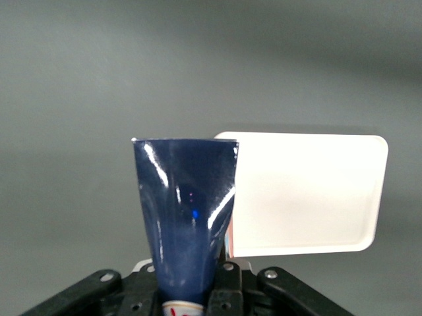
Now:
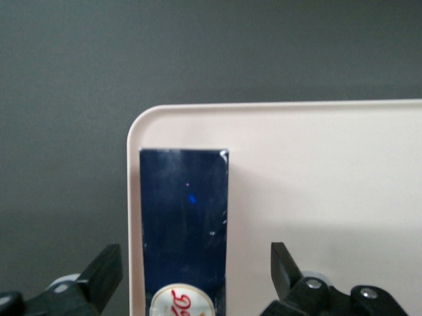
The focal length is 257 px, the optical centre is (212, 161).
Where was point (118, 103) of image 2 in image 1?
[187, 112]
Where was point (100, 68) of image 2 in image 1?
[178, 91]
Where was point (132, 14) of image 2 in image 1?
[198, 61]
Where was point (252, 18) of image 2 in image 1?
[263, 71]
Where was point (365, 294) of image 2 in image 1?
on the gripper
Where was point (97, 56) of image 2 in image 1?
[177, 84]
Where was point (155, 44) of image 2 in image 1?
[209, 80]
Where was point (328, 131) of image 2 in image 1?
[292, 137]
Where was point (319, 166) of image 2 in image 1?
[285, 154]
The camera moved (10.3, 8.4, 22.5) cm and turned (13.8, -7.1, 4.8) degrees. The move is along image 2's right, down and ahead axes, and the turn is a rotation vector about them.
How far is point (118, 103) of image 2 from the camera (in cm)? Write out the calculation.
In image 1: (187, 112)
Lens distortion: small
Without the rotation = (187, 112) rotated by (-13.8, 7.1, -4.8) degrees = (218, 175)
Shift in x = 218 − 118 = 100 px
Pixels from centre = 218 − 212 = 6 px
Depth = (focal length × move right − pixels from centre × move ahead) ÷ shift = (257 × 10.3 − 6 × 22.5) ÷ 100 = (2647.1 − 135) ÷ 100 = 2512.1 ÷ 100 = 25.1 cm
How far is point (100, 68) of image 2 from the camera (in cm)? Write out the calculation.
In image 1: (178, 91)
Lens distortion: small
Without the rotation = (178, 91) rotated by (-13.8, 7.1, -4.8) degrees = (208, 157)
Shift in x = 208 − 100 = 108 px
Pixels from centre = 208 − 212 = -4 px
Depth = (focal length × move right − pixels from centre × move ahead) ÷ shift = (257 × 10.3 − (-4) × 22.5) ÷ 108 = (2647.1 − (-90)) ÷ 108 = 2737.1 ÷ 108 = 25.3 cm
